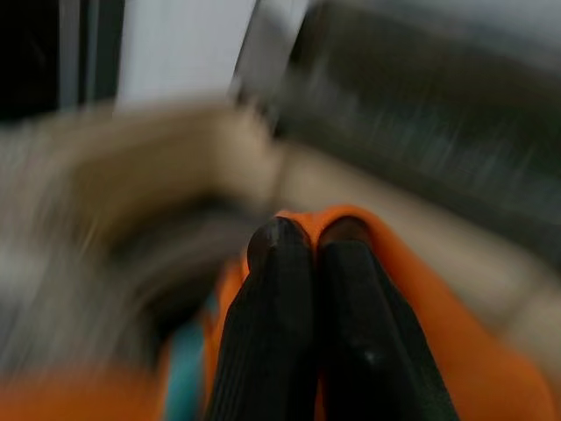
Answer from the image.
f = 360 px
Q: Could you tell me how far apart the spot at pixel 275,265 and the spot at pixel 248,124 really are in inches? No need to be exact.
A: around 13 in
Q: farther from camera: the spot at pixel 275,265 than the spot at pixel 89,43?
A: no
Q: Do you think the spot at pixel 358,222 or the spot at pixel 404,298 is closer to the camera?
A: the spot at pixel 404,298
Q: How far does the camera sit from the spot at pixel 272,225 in inches? No need to be exact.
A: around 3 in
Q: Tell me the distance between the camera and the spot at pixel 248,124. Answer in inches. No need to be exact.
A: around 15 in
Q: Length of the straight line joining the spot at pixel 272,225 and the spot at pixel 89,43 in inches? No need to be exact.
A: around 29 in
